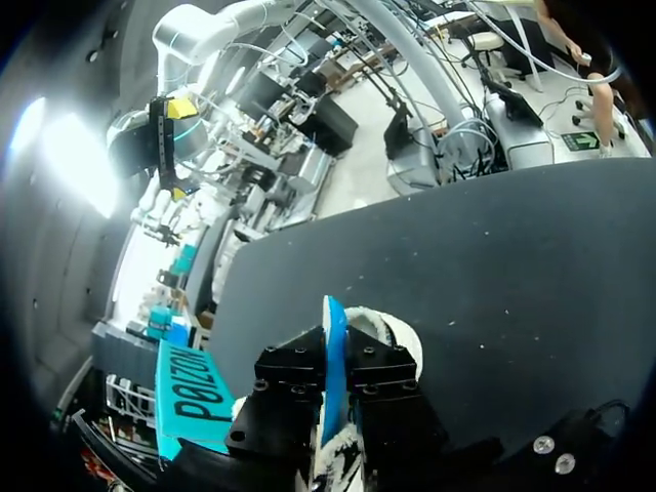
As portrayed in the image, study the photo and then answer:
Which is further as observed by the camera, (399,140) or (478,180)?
(399,140)

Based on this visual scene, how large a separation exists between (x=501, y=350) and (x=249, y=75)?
5.879 m

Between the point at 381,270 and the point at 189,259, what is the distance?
2.797 metres

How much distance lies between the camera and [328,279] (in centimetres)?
27.0

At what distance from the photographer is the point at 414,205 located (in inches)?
8.58

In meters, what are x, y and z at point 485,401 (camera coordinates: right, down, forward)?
(0.105, 0.103, 0.096)

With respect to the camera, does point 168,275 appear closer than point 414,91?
No

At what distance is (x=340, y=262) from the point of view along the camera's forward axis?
0.266m

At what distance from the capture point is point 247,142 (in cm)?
176.2

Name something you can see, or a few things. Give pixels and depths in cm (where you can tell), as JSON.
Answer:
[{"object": "thin blue insole", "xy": [333, 321], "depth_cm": 10.9}, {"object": "fleecy collar", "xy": [388, 326]}]

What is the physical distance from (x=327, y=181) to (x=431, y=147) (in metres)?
1.309

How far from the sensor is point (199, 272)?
4.226 ft

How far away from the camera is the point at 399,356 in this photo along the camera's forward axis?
0.079m

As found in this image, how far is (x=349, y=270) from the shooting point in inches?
9.88

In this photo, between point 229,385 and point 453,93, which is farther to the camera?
point 453,93

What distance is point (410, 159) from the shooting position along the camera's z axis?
0.867 meters

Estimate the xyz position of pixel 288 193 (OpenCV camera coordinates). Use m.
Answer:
(-0.502, -0.644, 2.256)

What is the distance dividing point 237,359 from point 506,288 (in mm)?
447
